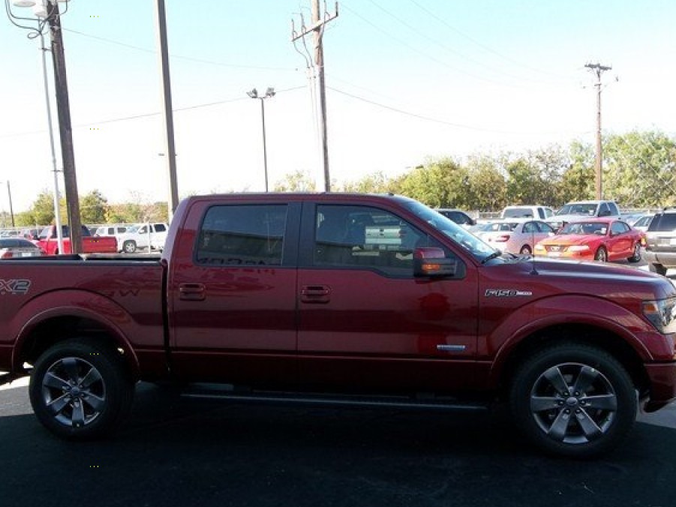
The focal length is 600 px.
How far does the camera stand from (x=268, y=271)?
4.35 m

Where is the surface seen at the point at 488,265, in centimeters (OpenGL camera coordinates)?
(106, -9, -422)

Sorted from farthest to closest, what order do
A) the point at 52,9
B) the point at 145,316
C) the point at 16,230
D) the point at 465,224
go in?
the point at 16,230 > the point at 465,224 > the point at 52,9 > the point at 145,316

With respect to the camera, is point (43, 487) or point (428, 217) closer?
point (43, 487)

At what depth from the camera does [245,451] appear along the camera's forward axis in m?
4.36

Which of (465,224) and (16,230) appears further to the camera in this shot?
(16,230)

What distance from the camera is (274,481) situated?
12.6 feet

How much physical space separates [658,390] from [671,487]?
24.2 inches

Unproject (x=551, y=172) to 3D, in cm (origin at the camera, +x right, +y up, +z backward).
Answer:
(2466, 941, -7019)

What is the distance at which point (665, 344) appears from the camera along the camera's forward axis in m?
4.02

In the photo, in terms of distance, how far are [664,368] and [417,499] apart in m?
1.88

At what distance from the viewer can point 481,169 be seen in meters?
66.4

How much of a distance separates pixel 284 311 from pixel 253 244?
0.58 meters

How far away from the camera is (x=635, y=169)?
73.2m

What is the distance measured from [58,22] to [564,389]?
1183 centimetres

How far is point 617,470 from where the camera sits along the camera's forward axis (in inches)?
156

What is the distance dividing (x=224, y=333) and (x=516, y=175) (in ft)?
219

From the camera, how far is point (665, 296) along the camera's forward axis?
13.5 feet

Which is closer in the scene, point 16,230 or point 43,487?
point 43,487

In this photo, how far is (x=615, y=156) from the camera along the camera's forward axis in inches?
3089

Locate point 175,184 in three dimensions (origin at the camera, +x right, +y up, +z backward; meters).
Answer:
(-3.22, 1.37, -11.81)

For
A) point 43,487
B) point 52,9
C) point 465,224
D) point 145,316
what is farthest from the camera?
point 465,224

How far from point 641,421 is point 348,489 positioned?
276cm
